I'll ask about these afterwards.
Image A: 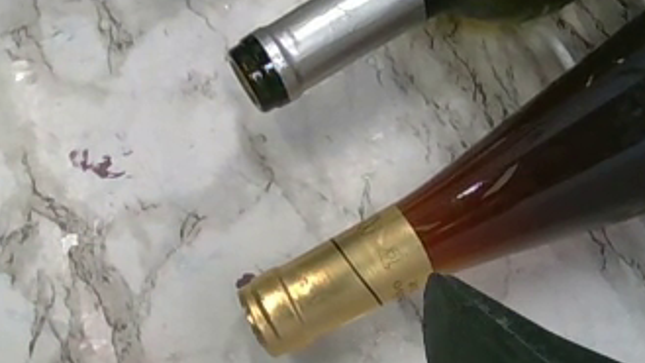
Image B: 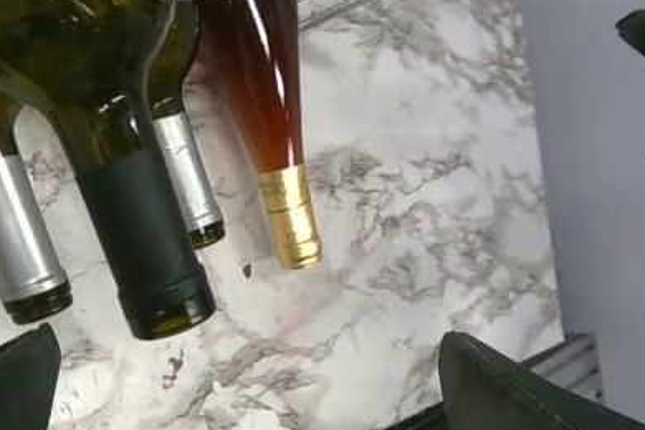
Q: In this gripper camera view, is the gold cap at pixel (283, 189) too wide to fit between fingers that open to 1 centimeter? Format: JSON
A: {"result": true}
